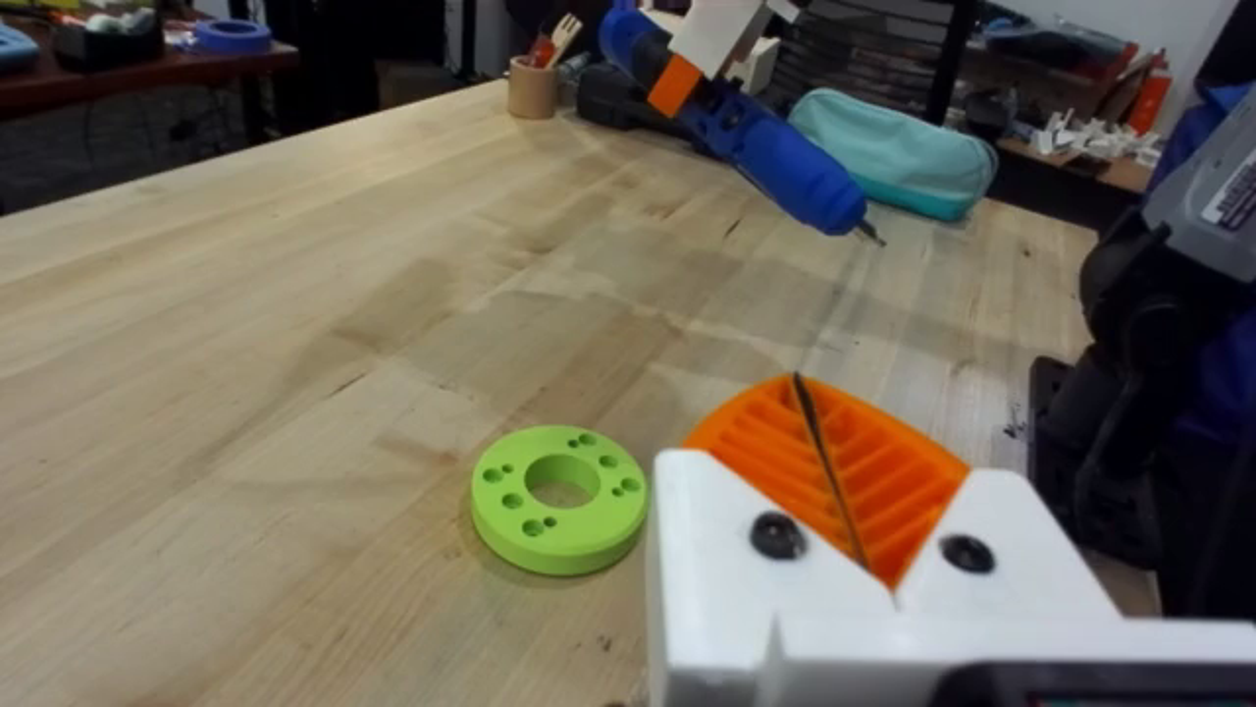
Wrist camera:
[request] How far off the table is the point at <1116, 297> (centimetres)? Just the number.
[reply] 13
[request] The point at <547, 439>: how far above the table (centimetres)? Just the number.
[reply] 2
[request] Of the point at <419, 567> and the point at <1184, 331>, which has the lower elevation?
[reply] point at <419, 567>
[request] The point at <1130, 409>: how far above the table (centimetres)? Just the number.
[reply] 7
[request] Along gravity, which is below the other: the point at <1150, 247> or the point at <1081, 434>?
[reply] point at <1081, 434>
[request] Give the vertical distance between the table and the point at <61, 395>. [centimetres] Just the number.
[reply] 0
